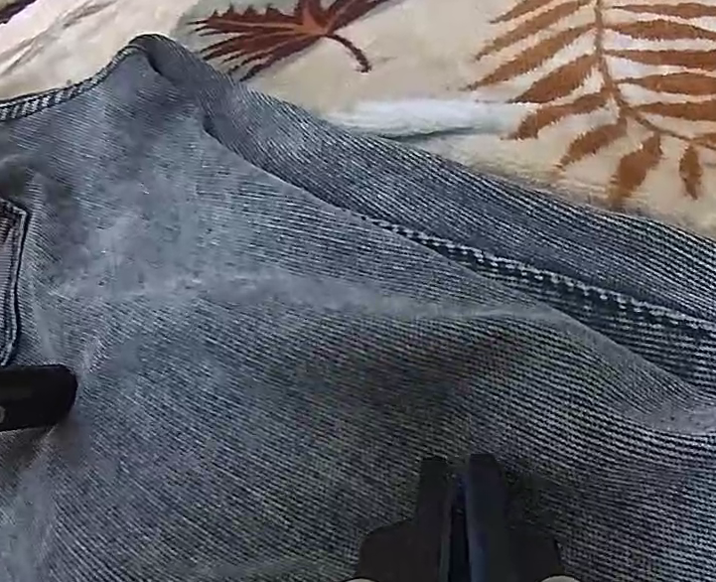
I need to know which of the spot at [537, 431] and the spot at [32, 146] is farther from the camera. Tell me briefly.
The spot at [32, 146].
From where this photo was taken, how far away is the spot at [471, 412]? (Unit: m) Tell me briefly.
The depth is 0.119 metres.
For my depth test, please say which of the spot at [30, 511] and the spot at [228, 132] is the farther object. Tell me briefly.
The spot at [228, 132] is the more distant one.
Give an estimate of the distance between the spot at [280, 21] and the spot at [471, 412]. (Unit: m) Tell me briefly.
Best guess: 0.228 metres.
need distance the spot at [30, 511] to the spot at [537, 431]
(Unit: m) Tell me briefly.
Best guess: 0.139 metres.
